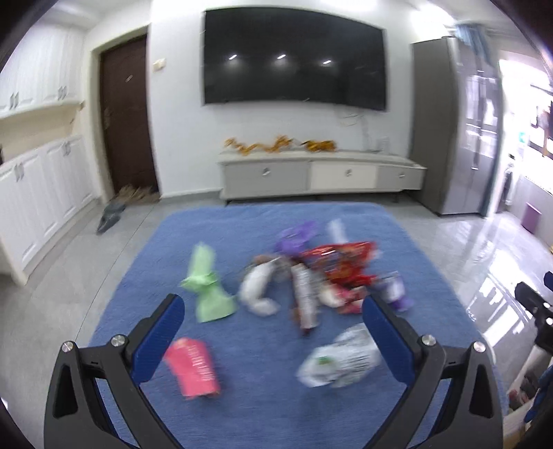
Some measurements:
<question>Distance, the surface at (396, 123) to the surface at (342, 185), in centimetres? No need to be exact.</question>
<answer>98 cm</answer>
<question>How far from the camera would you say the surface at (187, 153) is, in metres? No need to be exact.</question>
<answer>1.58 m</answer>
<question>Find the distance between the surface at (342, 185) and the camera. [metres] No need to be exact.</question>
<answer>1.61 m</answer>
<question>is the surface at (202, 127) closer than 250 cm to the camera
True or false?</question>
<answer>True</answer>
